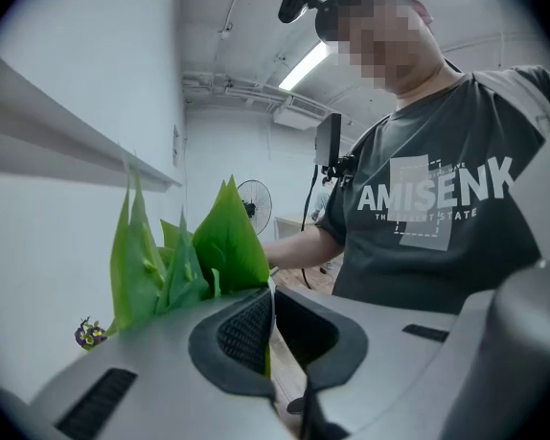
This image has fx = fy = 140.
Tell me the distance between the camera and the leaves at <200, 250>.
[A] 16.4 cm
[B] 10.0 cm
[C] 6.1 cm
B
What's the camera's distance to the point at <245, 343>?
[A] 7.1 cm
[B] 3.5 cm
A
Which is further into the scene, the point at <242, 298> or the point at <405, 196>?
[A] the point at <242, 298>
[B] the point at <405, 196>
B
